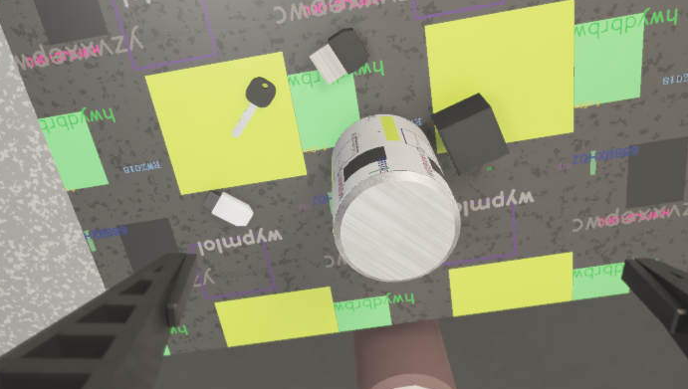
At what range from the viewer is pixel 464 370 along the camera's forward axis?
1438 mm

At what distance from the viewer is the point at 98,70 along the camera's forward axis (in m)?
0.41

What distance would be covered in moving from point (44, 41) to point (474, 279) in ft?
1.21

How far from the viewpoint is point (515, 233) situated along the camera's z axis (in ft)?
1.56

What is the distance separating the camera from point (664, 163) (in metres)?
0.45

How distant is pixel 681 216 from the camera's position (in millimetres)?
473

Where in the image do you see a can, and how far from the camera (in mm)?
[390, 200], 337 mm

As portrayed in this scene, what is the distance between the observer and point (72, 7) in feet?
1.28

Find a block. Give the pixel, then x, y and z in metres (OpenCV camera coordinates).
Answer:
[470,133], at (0.083, -0.040, 0.399)

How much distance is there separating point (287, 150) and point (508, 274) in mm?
207

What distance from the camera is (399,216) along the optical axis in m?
0.34

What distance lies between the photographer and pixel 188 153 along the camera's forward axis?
0.44 m

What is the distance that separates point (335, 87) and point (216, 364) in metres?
1.14

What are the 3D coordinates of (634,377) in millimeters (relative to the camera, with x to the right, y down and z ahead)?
(693, 438, 1460)

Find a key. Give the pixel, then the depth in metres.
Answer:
(256, 100), 0.419 metres

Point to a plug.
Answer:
(340, 55)

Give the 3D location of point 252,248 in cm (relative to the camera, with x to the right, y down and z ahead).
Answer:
(-7.3, 4.3, 47.5)
